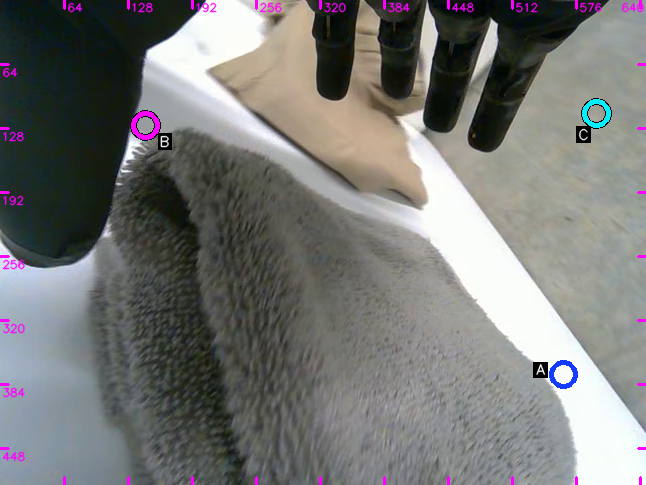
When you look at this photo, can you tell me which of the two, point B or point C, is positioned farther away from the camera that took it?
Point C
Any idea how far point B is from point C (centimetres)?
69.4 cm
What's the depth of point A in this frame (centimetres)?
43.5 cm
